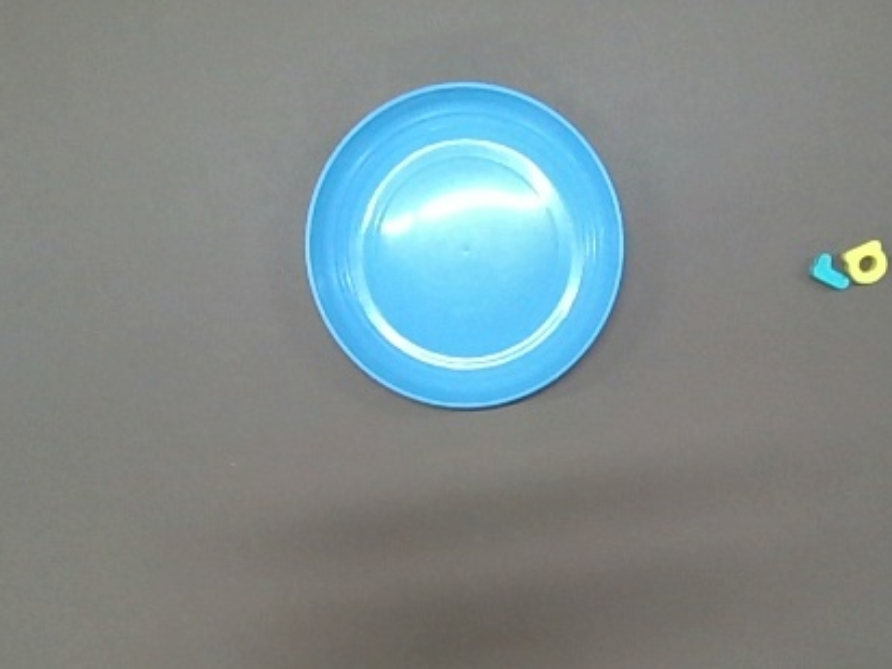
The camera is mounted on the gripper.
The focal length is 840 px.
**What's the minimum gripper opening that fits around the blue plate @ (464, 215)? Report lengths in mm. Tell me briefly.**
Approximately 199 millimeters.

